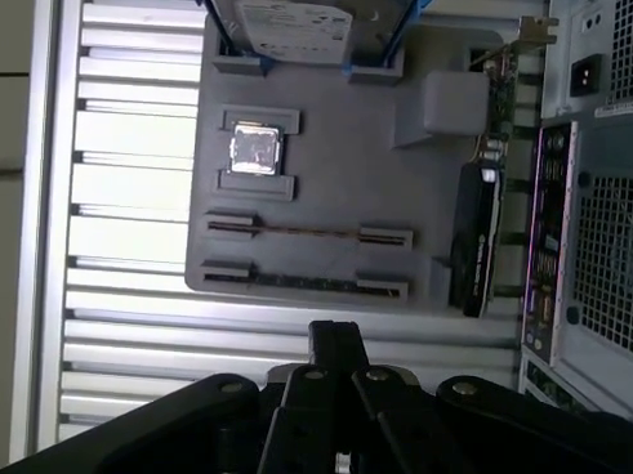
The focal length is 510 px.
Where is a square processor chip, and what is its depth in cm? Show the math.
Pixel: (257, 148)
Edges: (229, 146), (279, 151)
Apparent size = sqrt((279 - 229)^2 + (151 - 146)^2) = 50 px
True size: about 3.5 cm
Depth = focal length * true size / apparent size = 510 * 3.5 / 50 = 35.7 cm
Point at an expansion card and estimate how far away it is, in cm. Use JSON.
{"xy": [473, 240], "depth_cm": 30.0}
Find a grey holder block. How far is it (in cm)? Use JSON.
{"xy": [324, 97], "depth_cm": 36.7}
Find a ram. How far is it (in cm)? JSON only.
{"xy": [303, 281], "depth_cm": 36.7}
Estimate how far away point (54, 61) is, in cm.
38.0
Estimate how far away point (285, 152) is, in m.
0.37
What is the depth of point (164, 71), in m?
0.38
